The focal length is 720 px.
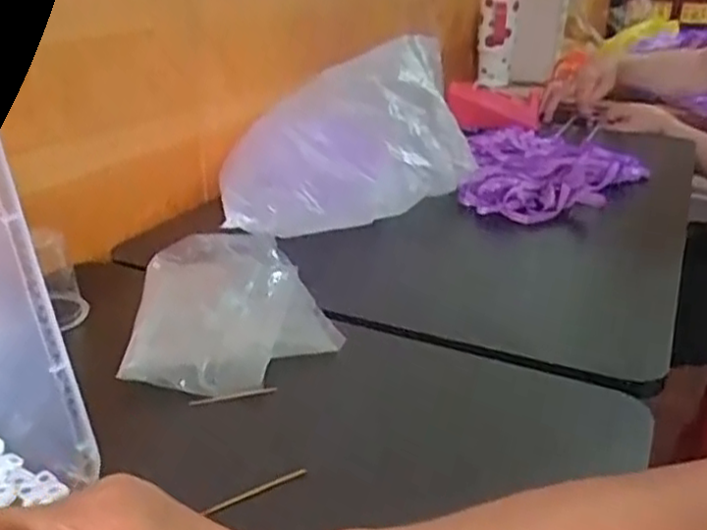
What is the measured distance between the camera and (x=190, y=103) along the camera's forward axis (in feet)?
2.70

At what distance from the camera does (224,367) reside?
485 mm

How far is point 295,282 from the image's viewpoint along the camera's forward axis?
1.914 ft

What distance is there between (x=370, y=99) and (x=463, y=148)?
13.8 centimetres

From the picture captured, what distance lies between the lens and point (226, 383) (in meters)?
0.47

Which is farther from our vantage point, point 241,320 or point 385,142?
point 385,142

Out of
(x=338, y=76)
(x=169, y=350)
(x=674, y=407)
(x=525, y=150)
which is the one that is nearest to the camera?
(x=169, y=350)

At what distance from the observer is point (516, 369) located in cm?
50.8

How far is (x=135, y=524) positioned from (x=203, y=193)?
0.65m

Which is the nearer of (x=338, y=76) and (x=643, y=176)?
(x=338, y=76)

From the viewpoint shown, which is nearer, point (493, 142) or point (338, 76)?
point (338, 76)

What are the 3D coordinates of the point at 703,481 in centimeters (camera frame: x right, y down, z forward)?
(14.9, 9.2, 30.5)

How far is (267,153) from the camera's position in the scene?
706mm

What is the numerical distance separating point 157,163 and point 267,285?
0.26 m

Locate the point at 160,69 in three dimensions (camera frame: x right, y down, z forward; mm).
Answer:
(-212, -215, 788)

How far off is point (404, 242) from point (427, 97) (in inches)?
6.41

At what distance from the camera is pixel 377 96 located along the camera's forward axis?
754 mm

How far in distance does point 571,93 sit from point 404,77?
21.68 inches

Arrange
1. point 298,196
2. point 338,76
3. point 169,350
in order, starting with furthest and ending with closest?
point 338,76 > point 298,196 > point 169,350

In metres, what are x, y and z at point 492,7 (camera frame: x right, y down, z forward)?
(0.255, -0.473, 1.317)

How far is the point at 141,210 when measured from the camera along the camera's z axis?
0.77 m

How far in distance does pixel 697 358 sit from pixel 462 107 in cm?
55.3

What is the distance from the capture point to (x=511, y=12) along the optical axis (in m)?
1.30
